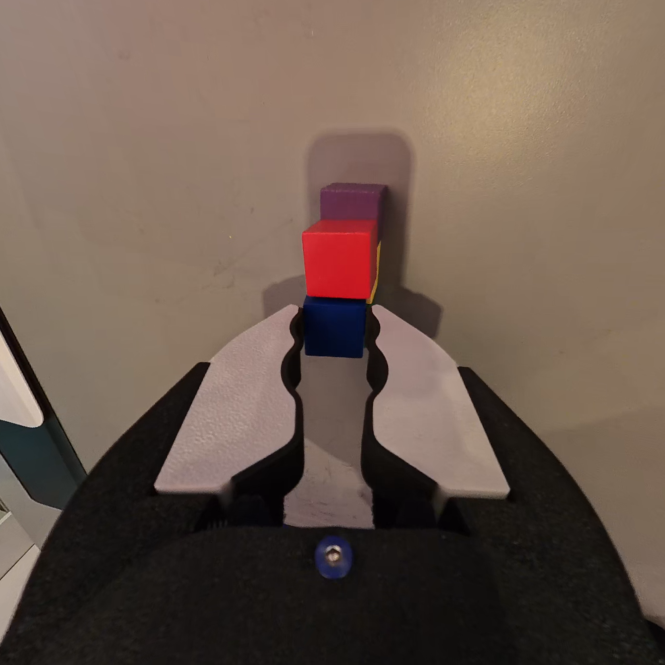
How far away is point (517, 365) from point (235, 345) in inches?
6.06

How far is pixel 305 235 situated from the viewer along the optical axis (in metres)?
0.117

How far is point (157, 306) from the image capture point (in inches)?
8.54

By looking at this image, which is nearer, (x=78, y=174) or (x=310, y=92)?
(x=310, y=92)

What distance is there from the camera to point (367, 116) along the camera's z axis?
13.8 centimetres

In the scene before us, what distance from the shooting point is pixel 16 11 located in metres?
0.149

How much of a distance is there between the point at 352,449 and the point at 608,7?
252mm

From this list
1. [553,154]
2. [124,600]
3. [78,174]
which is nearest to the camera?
[124,600]

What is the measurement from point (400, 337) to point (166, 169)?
15.2cm

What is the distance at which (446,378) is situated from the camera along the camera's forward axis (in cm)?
9.0

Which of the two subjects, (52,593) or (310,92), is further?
(310,92)

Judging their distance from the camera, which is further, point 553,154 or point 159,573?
point 553,154

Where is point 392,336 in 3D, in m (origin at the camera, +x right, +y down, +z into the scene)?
(0.020, 0.001, 0.107)

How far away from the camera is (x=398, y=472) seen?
0.222 feet

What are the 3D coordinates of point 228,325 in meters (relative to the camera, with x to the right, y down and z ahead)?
(-0.067, -0.005, 0.211)

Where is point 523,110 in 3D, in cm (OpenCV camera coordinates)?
(7.5, -8.7, 12.5)

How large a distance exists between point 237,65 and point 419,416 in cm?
16.1

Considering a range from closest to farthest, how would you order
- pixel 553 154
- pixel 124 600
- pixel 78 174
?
pixel 124 600 → pixel 553 154 → pixel 78 174

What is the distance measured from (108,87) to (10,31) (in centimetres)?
5.0

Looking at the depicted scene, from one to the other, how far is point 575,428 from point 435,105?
0.190m

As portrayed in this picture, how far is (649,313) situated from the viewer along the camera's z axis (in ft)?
0.491

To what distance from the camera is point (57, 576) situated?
51 millimetres

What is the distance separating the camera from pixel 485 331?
17.3 cm
